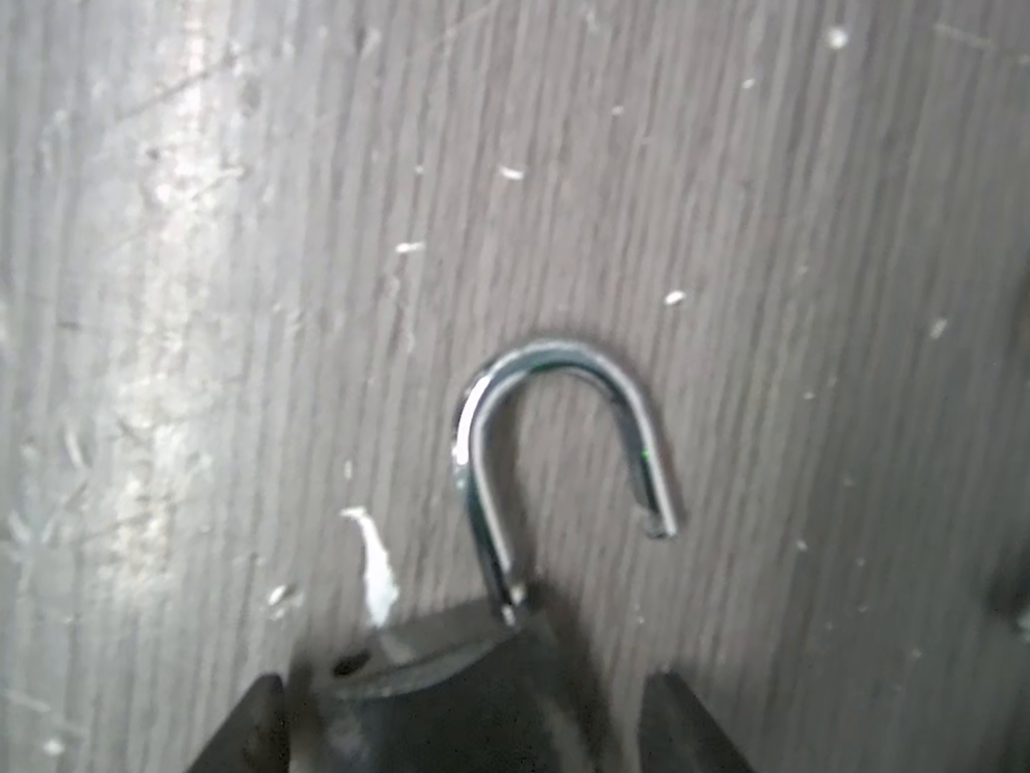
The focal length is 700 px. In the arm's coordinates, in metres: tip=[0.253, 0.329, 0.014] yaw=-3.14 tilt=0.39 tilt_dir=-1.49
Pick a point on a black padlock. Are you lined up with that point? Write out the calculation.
Black padlock: at (467, 738)
Where the gripper would land: (462, 708)
Gap right in the image ≈ 0.001 m
Gap up in the image ≈ 0.001 m
Image right, in the arm's axes = (cos(yaw), sin(yaw)) = (cos(-3.14), sin(-3.14)) = (-1.000, -0.002)
Image up, in the arm's axes = (-sin(yaw), cos(yaw)) = (0.002, -1.000)
Move = gap right · image right + gap up · image up = 0.001 · (-1.000, -0.002) + 0.001 · (0.002, -1.000) = (-0.001, -0.001) m
Goal = tip + move = (0.253, 0.329) + (-0.001, -0.001) = (0.252, 0.328) m
Length of the move = √((-0.001)² + (-0.001)²) = 0.001 m
Lined up (within 0.02 m)? 0.001 < 0.02, so yes
